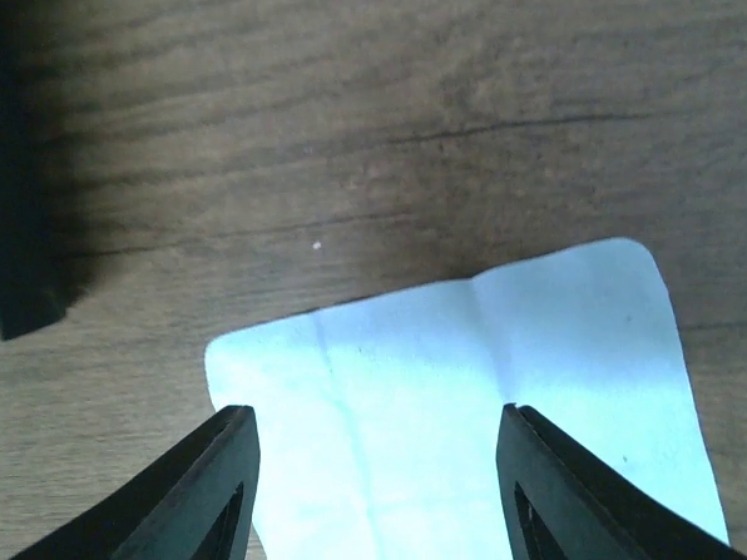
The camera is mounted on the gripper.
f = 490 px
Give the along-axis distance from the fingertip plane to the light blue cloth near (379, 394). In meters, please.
0.046 m
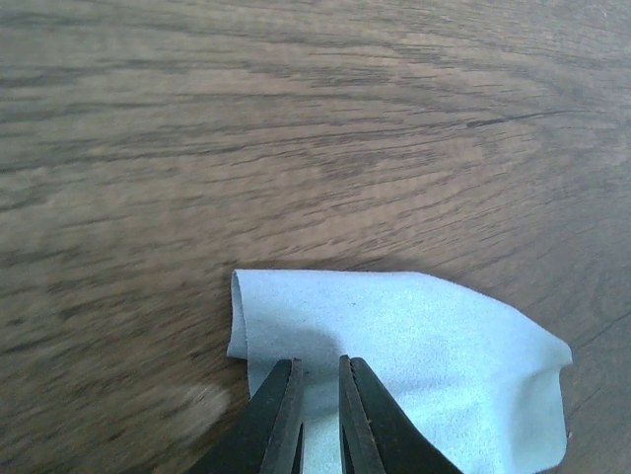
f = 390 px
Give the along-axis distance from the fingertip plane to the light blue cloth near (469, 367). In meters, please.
0.019 m
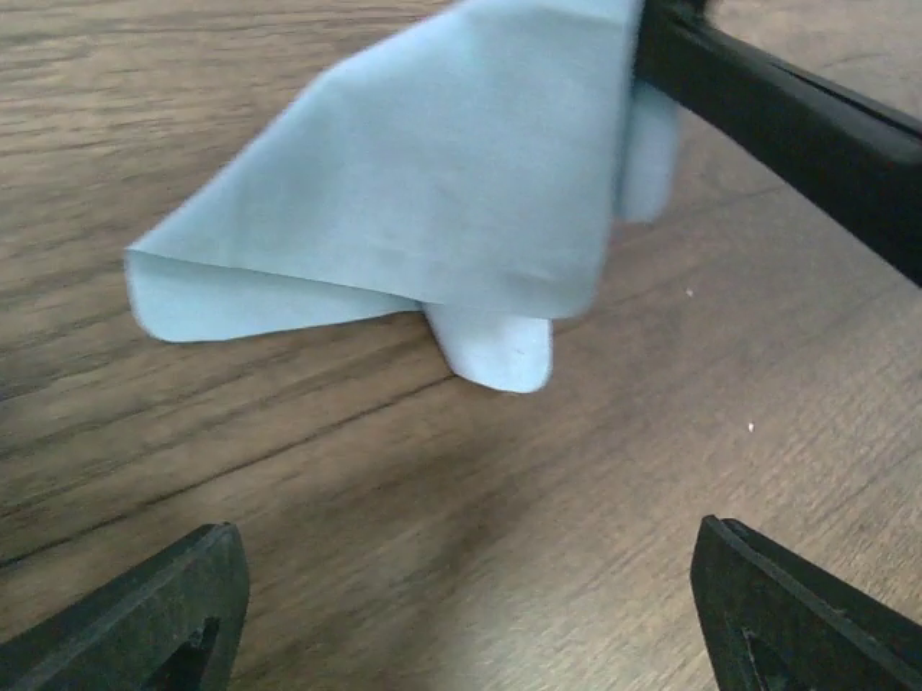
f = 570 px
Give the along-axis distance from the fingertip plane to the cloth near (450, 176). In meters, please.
0.054 m
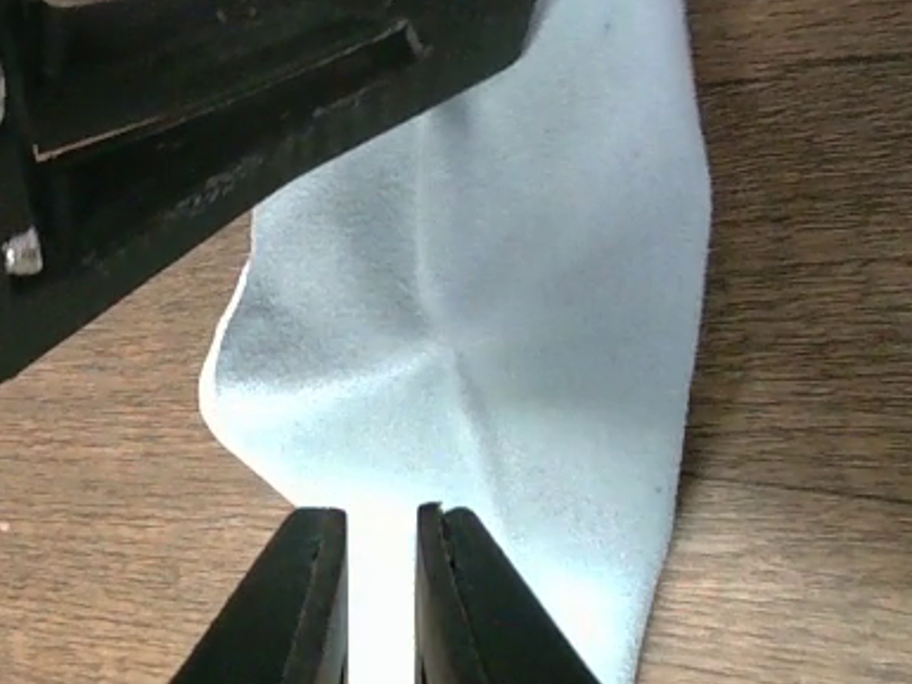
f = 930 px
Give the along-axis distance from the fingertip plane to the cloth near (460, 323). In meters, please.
0.039 m
